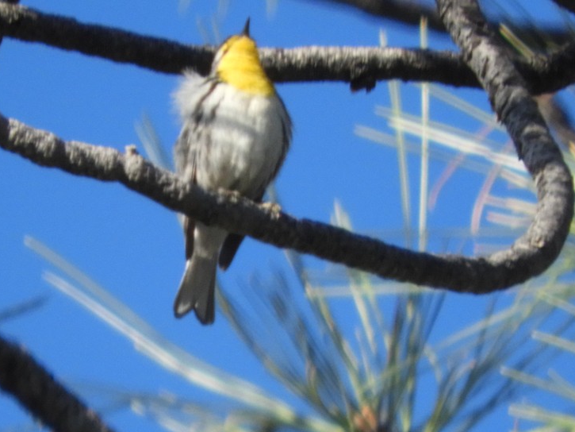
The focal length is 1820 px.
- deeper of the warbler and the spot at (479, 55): warbler
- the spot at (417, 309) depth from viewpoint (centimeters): 66.1
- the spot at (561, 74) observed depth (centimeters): 54.8
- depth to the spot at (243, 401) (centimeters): 68.1
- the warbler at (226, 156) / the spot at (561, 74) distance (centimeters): 22.0
